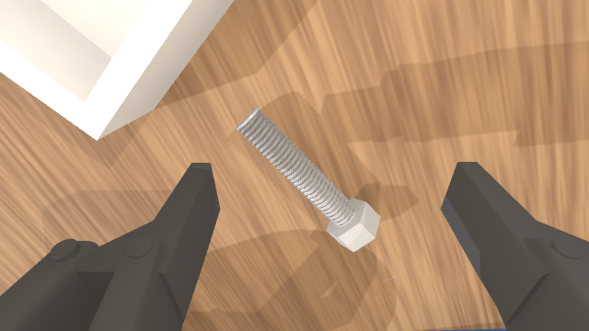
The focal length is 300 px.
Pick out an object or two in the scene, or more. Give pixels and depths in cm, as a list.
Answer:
- bolt [313, 184]: 11.5 cm

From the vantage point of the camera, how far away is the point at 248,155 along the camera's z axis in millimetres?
126

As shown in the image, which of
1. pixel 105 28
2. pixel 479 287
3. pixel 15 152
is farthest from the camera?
pixel 479 287

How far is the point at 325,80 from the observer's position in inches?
4.43

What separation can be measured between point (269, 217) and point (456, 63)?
98 millimetres

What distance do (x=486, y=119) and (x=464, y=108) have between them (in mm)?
11

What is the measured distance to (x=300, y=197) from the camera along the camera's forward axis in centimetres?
13.4

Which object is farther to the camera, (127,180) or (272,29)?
(127,180)

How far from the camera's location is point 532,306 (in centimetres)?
6.1

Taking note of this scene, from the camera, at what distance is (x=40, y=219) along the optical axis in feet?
0.467

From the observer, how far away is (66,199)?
5.40 inches

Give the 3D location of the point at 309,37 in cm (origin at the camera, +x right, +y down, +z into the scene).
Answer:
(0.5, -4.6, 10.6)

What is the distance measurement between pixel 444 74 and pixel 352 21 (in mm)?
40

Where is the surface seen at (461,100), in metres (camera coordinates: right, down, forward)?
(0.064, -0.025, 0.114)

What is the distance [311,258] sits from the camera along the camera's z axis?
0.486 ft

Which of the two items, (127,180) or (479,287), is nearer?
(127,180)

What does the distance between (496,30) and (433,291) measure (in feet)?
0.406

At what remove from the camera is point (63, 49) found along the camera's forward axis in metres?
0.091
